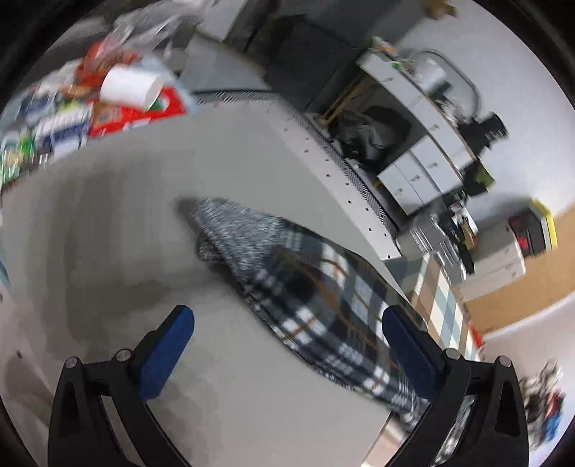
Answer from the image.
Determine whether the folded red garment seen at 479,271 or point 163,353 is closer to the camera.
This image doesn't seem to have a folded red garment in it.
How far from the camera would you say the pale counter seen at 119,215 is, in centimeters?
11.9 cm.
